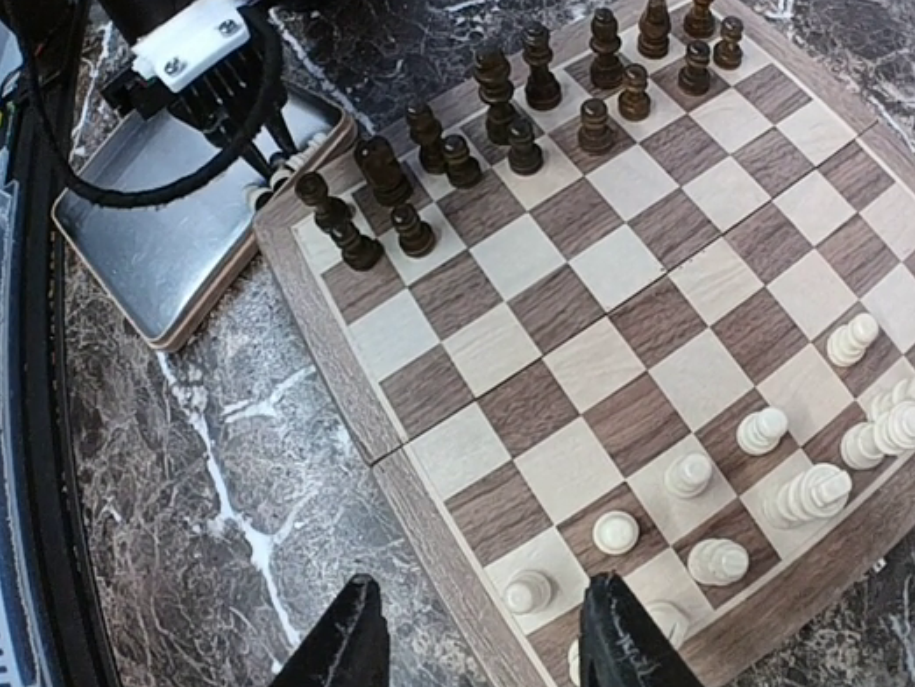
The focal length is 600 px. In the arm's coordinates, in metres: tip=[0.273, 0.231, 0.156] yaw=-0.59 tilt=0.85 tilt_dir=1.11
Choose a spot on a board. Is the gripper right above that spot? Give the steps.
Board: pixel (616, 304)
Going straight down, the gripper lands at: (533, 566)
Error right in the image ≈ 0.035 m
Error up in the image ≈ 0.100 m
Image right, in the arm's axes = (cos(yaw), sin(yaw)) = (cos(-0.59), sin(-0.59)) = (0.831, -0.556)
Image up, in the arm's axes = (-sin(yaw), cos(yaw)) = (0.556, 0.831)
Move = error right · image right + error up · image up = 0.035 · (0.831, -0.556) + 0.100 · (0.556, 0.831) = (0.085, 0.064) m
Target = tip + move = (0.273, 0.231) + (0.085, 0.064) = (0.358, 0.295) m
Distance to move = √(0.085² + 0.064²) = 0.106 m
Lined up (within 0.02 m)? 0.106 ≥ 0.02, so no
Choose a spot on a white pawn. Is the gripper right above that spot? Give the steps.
White pawn: pixel (761, 432)
Going straight down, the gripper lands at: (533, 566)
Error right in the image ≈ 0.080 m
Error up in the image ≈ 0.041 m
Image right, in the arm's axes = (cos(yaw), sin(yaw)) = (cos(-0.59), sin(-0.59)) = (0.831, -0.556)
Image up, in the arm's axes = (-sin(yaw), cos(yaw)) = (0.556, 0.831)
Move = error right · image right + error up · image up = 0.080 · (0.831, -0.556) + 0.041 · (0.556, 0.831) = (0.089, -0.010) m
Target = tip + move = (0.273, 0.231) + (0.089, -0.010) = (0.362, 0.221) m
Distance to move = √(0.089² + (-0.010)²) = 0.090 m
Lined up (within 0.02 m)? 0.090 ≥ 0.02, so no
